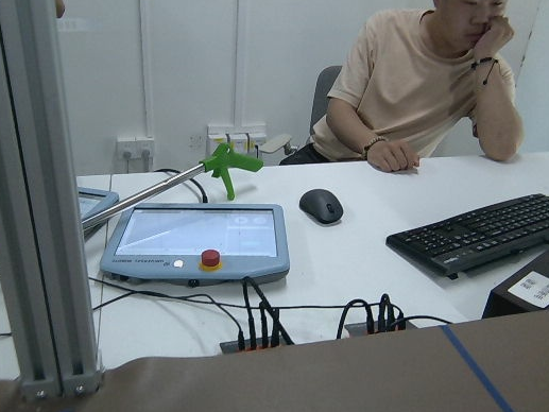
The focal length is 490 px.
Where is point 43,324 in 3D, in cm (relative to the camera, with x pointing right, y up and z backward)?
(-19.1, -9.8, -39.7)

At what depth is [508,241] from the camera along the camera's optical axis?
0.883m

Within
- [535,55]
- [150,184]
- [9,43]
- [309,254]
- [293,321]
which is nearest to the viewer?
[9,43]

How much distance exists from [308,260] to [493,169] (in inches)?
26.35

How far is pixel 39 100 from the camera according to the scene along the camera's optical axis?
0.322m

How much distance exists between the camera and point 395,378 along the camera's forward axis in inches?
19.22

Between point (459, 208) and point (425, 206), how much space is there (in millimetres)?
71

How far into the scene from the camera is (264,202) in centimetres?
103.2

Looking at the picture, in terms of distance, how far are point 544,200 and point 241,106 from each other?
157.8cm

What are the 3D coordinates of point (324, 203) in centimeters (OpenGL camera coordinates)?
(9.8, 0.5, -97.1)

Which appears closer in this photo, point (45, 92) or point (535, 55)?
point (45, 92)

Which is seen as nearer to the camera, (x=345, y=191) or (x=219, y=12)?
(x=345, y=191)

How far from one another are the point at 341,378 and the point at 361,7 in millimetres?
2160

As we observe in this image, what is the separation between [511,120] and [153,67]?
5.062 ft

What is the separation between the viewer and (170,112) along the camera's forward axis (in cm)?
230.0

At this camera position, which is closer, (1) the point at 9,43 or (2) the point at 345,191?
(1) the point at 9,43

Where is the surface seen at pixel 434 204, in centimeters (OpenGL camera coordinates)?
(34.4, 0.3, -106.7)

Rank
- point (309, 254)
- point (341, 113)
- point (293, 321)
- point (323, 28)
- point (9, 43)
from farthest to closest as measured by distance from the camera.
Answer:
point (323, 28)
point (341, 113)
point (309, 254)
point (293, 321)
point (9, 43)

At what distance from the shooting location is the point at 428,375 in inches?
19.46

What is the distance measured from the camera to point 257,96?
2380mm

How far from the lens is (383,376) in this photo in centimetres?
48.9

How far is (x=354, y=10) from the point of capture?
7.567 feet

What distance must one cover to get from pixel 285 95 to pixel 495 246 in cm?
170.0
